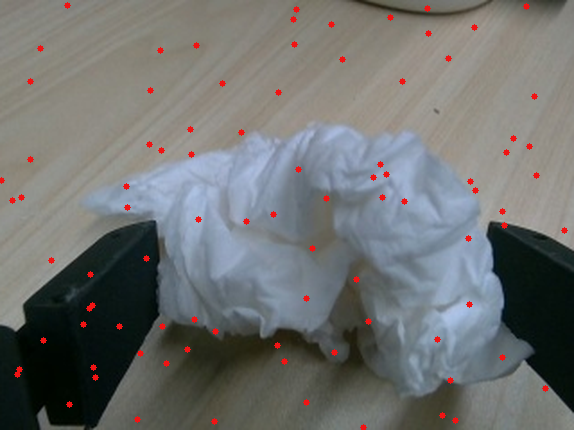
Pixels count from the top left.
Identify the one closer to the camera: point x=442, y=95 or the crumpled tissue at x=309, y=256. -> the crumpled tissue at x=309, y=256
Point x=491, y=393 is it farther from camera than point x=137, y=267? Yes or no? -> yes
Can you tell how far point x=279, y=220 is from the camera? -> 7.7 centimeters
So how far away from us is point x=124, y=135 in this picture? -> 13.8 centimeters
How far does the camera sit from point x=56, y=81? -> 15.1 centimeters
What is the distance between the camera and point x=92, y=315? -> 6.2 centimeters
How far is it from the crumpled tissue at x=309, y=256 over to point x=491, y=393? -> 6.7 centimeters
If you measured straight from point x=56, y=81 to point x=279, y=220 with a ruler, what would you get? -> 12.7 centimeters
